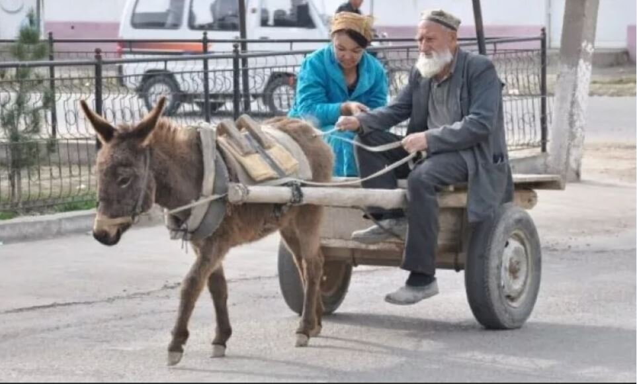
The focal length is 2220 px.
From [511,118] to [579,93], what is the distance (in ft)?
6.98

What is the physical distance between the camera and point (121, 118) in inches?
813

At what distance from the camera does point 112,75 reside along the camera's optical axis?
20432 millimetres

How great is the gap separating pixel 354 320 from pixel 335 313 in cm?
37

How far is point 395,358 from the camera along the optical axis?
11.2m

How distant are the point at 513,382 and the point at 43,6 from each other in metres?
40.8

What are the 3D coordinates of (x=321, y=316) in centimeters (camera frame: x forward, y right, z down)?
(1223, 1, 69)

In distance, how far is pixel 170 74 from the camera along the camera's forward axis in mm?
20265

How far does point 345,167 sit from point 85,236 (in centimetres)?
500

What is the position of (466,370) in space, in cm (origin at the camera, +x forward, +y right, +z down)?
(1073, 71, 86)

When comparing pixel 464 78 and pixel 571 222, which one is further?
pixel 571 222

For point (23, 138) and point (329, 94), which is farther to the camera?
point (23, 138)

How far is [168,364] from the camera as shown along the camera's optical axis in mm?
10804

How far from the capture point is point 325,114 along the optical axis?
12582 mm

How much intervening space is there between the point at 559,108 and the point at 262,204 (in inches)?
472

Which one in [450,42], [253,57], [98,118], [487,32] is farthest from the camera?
[487,32]

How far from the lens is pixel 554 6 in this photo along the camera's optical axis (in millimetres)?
48760

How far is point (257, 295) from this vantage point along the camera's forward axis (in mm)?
14366

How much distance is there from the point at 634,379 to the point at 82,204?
9168 mm

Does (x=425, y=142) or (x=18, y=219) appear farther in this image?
(x=18, y=219)

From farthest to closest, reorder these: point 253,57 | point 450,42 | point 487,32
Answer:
1. point 487,32
2. point 253,57
3. point 450,42

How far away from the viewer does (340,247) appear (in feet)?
41.3

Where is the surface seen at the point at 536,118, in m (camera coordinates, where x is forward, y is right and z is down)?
(25.19, 2.47, -0.83)
